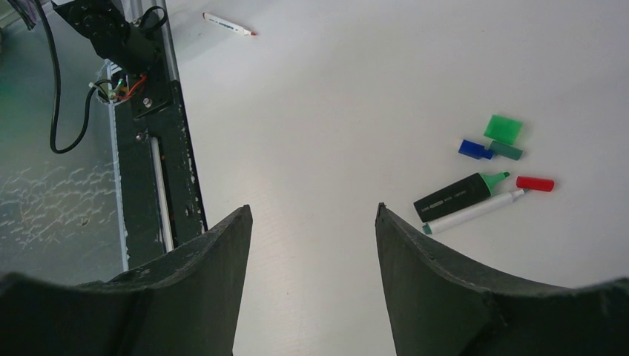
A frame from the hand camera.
Turn this photo upside down. Is the red cap near (535, 183) then to the right or left of the gripper? Left
Should an alarm that triggers when the white pen near (475, 211) is right of the gripper in the camera view stay silent? No
